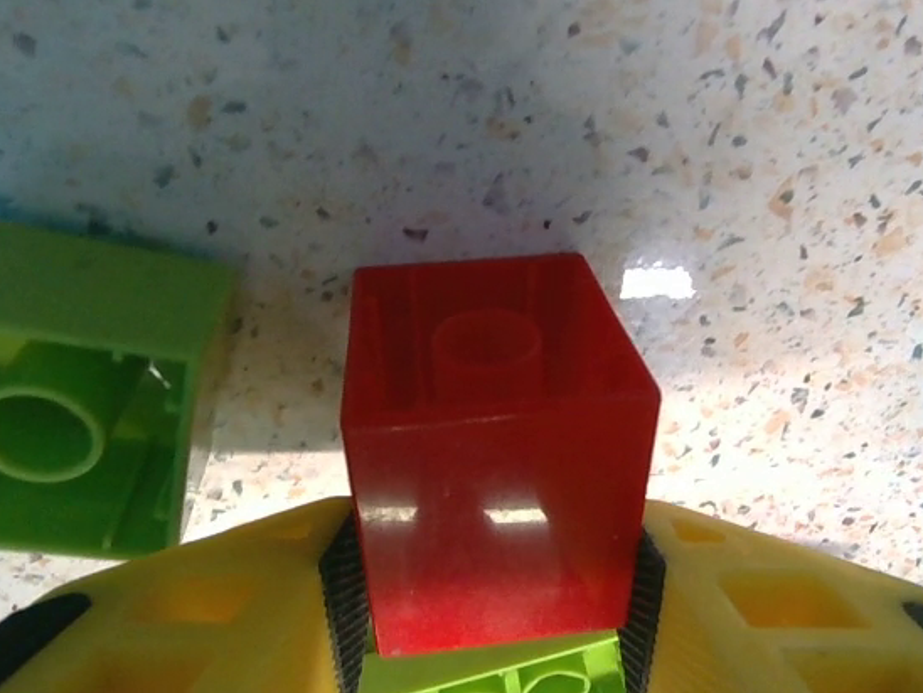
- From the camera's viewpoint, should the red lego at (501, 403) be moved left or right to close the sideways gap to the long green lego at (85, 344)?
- Left.
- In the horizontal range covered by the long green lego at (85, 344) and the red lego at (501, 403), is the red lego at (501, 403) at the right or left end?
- Right.
